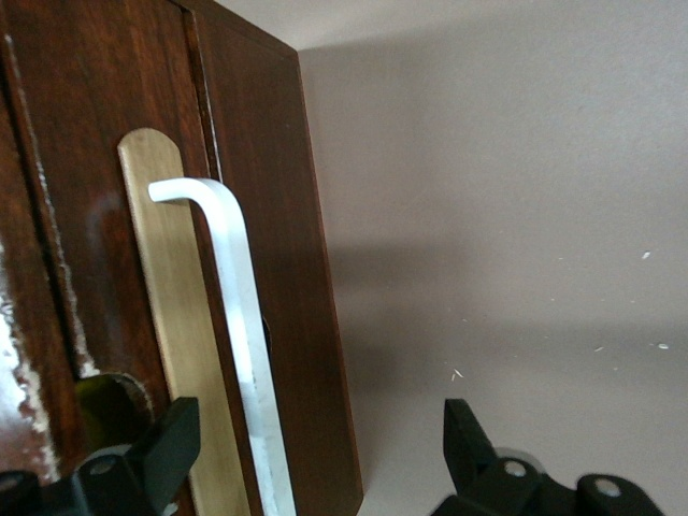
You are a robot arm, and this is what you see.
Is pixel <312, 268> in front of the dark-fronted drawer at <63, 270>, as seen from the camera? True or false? False.
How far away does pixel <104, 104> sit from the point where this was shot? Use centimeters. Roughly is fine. 14
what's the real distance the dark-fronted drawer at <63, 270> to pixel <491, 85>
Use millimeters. 235
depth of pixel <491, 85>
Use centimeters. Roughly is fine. 25
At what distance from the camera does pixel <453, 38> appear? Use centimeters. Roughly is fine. 25
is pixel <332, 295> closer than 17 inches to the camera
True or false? True.
